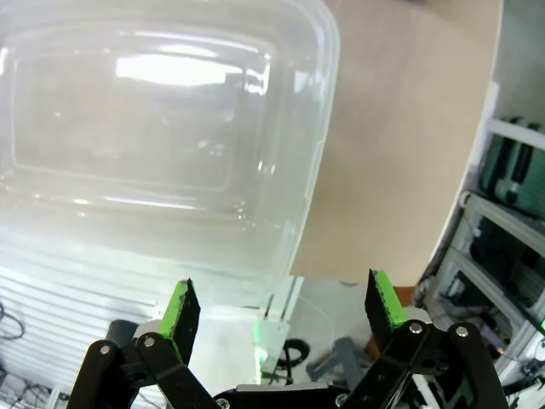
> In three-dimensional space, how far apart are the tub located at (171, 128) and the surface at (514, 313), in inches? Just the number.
51.6
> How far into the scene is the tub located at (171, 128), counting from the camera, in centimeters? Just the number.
25.1
